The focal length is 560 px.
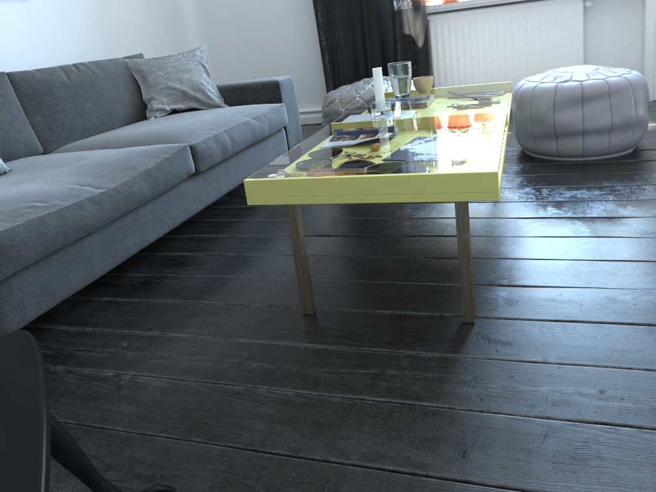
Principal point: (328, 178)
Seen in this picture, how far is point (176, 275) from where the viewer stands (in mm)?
1880

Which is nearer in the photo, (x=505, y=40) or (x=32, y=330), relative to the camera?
(x=32, y=330)

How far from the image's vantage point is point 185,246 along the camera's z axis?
7.02ft

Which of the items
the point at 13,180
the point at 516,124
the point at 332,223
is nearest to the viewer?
the point at 13,180

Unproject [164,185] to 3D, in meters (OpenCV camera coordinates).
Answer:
(-0.58, 0.02, 2.01)

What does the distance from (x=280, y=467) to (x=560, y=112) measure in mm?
2051

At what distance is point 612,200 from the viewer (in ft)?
6.72

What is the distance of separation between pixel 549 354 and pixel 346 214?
1140mm

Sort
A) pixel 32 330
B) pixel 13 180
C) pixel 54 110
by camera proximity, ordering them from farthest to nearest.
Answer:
pixel 54 110 > pixel 13 180 > pixel 32 330

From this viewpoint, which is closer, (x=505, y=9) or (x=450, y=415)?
(x=450, y=415)

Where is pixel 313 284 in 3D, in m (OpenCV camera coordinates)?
(-0.04, 0.31, 1.69)

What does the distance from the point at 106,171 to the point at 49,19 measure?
5.31ft

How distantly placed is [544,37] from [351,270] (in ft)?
8.92

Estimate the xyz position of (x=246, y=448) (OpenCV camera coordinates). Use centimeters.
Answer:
(-15, 51, 106)

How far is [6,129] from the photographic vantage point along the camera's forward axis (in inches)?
89.5

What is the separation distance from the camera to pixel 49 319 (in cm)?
170

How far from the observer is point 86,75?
9.01 feet

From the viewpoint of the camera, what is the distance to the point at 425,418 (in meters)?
1.08

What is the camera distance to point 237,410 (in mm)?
1167

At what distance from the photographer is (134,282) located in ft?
6.13

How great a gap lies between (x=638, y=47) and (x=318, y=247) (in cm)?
289

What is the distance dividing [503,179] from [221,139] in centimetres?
122

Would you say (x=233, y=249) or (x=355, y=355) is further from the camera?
(x=233, y=249)
